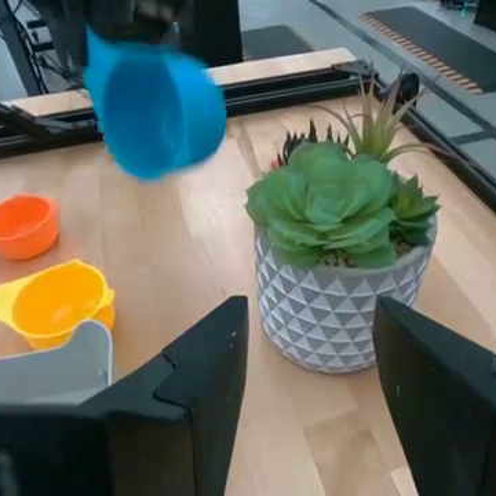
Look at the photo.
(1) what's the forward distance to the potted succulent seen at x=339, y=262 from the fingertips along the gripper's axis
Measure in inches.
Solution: 6.6 inches
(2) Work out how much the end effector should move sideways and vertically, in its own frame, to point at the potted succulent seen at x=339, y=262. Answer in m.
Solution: 0.033 metres right, then 0.055 metres down
